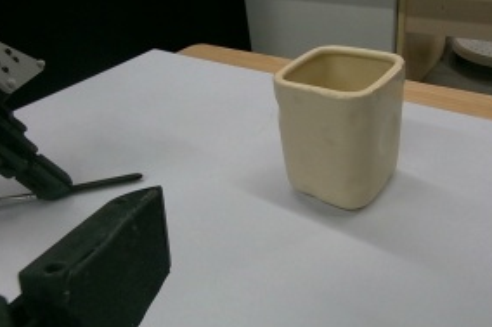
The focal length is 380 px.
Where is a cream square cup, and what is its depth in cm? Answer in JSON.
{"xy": [340, 168], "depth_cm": 27.6}
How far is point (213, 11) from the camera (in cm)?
150.1
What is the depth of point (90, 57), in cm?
118.5
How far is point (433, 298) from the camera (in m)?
0.242
